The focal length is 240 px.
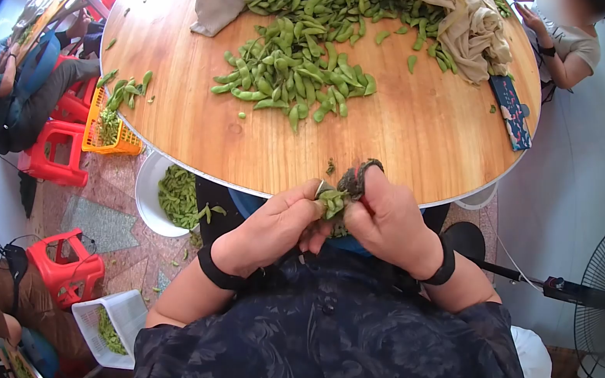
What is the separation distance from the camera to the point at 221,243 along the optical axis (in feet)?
0.762

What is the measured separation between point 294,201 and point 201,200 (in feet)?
1.058

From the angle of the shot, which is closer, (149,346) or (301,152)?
(149,346)

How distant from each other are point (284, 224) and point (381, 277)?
187mm

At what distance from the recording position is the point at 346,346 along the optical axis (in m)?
0.178

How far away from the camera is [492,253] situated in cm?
101.9

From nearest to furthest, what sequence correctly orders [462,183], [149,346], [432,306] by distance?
[149,346] → [432,306] → [462,183]

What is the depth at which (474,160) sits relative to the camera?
304 mm

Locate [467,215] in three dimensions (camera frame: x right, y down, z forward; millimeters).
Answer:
(886, 132, 1051)

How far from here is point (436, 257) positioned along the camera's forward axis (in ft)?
0.732

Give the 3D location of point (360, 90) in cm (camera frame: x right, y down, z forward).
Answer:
(7.8, -13.4, 29.5)

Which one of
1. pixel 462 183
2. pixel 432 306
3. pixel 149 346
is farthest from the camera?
pixel 462 183

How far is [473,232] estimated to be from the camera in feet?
3.391

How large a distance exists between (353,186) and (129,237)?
129.1 centimetres

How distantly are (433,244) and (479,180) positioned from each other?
0.575ft

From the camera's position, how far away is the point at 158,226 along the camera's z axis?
26.39 inches

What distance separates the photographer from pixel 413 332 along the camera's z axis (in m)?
0.187

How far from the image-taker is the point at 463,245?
102.1 cm

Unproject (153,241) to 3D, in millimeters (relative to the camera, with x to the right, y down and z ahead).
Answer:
(-764, 259, 1019)

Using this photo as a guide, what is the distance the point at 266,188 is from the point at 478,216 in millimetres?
1292

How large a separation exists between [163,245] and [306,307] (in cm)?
107.7

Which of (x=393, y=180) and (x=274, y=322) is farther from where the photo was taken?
(x=393, y=180)
